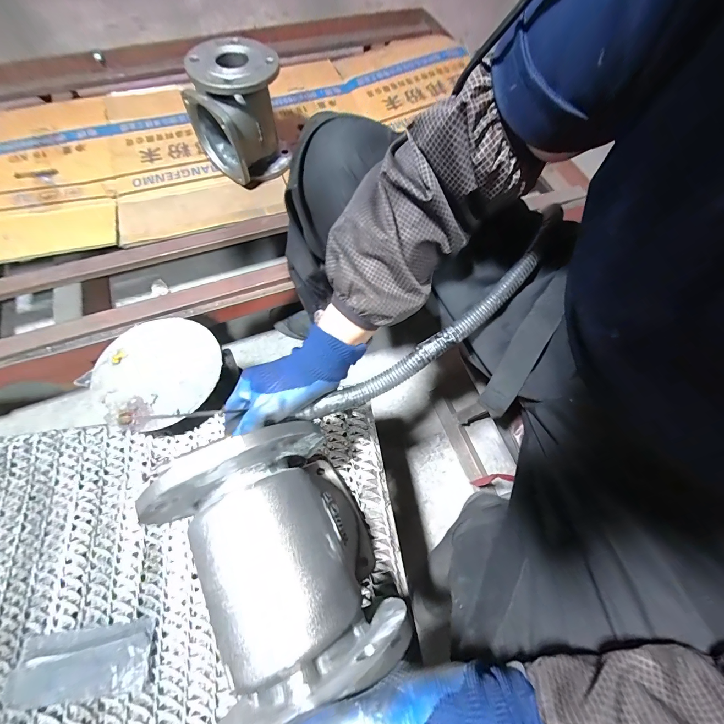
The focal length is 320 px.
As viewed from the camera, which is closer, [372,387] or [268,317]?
[372,387]

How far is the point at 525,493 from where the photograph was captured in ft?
1.104

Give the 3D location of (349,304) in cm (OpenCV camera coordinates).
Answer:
(-1.2, -5.2, 29.3)

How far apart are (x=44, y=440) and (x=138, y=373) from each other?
0.153m

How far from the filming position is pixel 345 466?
1.440 ft

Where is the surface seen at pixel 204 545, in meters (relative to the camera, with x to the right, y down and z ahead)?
(-0.128, 0.149, 0.262)

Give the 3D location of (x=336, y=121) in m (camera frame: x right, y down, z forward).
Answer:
(-0.024, -0.227, 0.304)

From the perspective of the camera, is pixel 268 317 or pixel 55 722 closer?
pixel 55 722

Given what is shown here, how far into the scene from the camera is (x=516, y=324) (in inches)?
13.33

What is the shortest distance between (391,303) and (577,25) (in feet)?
0.628

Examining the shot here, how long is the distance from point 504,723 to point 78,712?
43.0 cm

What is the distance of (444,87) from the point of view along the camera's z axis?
902mm

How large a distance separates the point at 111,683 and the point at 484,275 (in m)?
0.572

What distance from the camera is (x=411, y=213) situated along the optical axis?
0.270m

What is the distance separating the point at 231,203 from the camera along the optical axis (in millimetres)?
730

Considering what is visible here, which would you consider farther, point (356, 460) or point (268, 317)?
point (268, 317)

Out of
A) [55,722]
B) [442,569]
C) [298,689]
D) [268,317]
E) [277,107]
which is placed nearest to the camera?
[298,689]

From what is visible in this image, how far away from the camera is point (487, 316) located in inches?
12.75

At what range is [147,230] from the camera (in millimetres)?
685

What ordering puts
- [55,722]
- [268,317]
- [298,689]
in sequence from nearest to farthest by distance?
[298,689]
[55,722]
[268,317]

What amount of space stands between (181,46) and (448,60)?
2.491 feet

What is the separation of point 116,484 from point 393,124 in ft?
3.253

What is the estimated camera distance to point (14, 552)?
0.383 m
